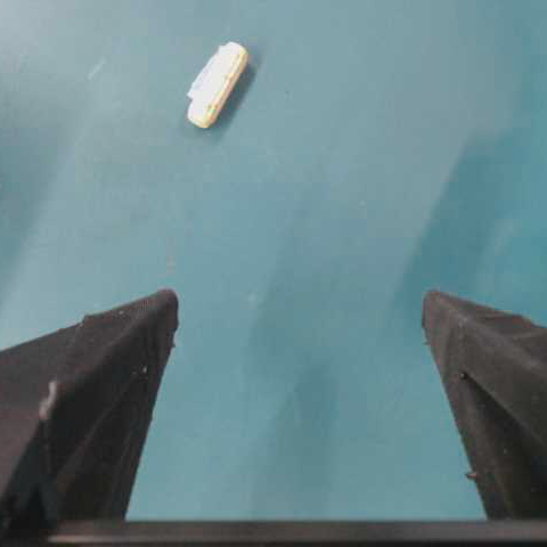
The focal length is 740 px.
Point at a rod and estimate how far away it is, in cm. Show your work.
Location: (215, 84)
Edges: (192, 123), (237, 43)
Span in the image = sqrt((237 - 192)**2 + (123 - 43)**2) = 92 px
True span ~ 2.5 cm
Distance from the camera = focal length * true span / span in the image = 740 * 2.5 / 92 = 20.1 cm
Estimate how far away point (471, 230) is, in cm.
20.6
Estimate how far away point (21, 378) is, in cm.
9.1
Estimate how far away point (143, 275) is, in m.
0.198
